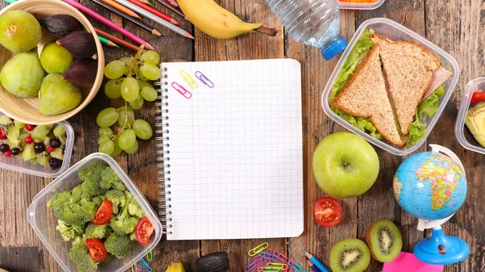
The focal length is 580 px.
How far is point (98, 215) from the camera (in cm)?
66.5
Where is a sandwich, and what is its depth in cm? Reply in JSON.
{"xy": [389, 89], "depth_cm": 67.6}
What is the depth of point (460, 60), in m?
0.697
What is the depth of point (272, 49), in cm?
69.4
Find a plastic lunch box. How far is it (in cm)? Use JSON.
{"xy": [394, 35], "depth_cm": 68.2}
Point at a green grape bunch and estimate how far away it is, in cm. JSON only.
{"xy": [134, 99], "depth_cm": 66.0}
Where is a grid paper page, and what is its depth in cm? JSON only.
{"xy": [235, 151], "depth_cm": 69.8}
